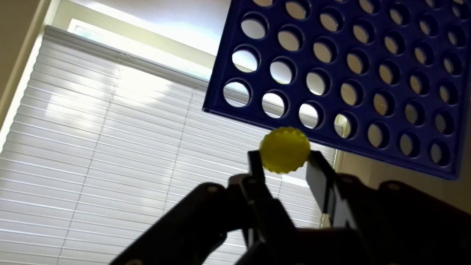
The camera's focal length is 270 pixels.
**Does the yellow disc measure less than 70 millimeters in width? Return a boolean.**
True

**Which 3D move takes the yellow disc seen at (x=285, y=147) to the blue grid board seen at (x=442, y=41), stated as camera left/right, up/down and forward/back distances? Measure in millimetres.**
Right by 185 millimeters; up by 105 millimeters; forward by 121 millimeters

